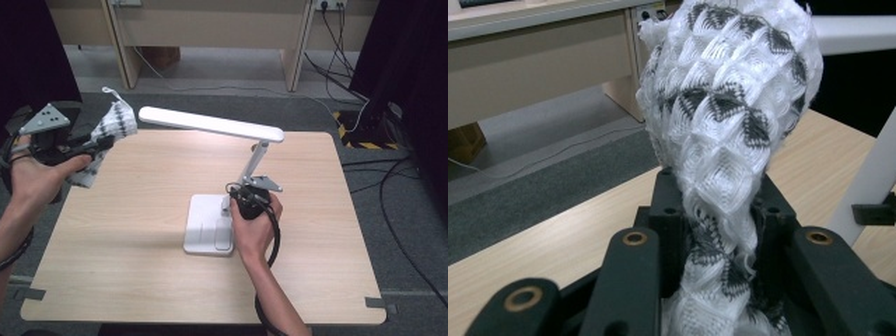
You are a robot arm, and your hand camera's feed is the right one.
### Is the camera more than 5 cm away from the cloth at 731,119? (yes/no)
Yes

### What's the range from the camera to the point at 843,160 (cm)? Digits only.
57.4

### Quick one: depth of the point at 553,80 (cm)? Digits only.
149.1

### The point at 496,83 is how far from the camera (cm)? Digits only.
135.3

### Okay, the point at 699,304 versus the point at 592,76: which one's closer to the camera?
point at 699,304

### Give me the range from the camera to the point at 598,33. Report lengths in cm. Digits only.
149.5

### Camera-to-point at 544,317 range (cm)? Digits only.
5.3

